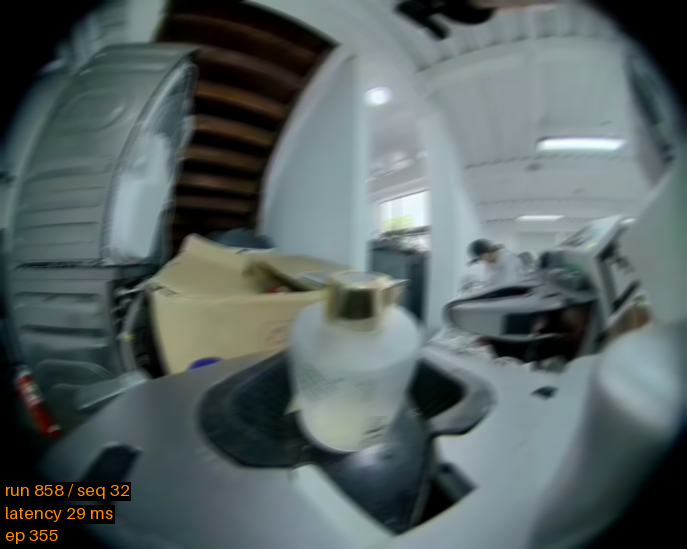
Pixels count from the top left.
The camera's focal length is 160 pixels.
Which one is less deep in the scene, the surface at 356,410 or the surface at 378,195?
surface at 356,410
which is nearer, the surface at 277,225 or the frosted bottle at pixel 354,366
frosted bottle at pixel 354,366
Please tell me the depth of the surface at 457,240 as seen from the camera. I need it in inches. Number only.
40.5
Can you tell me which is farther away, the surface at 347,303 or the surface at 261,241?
surface at 261,241
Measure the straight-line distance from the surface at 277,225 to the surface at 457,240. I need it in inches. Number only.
57.7
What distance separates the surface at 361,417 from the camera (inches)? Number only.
3.0
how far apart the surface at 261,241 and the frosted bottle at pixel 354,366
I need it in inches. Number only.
47.0
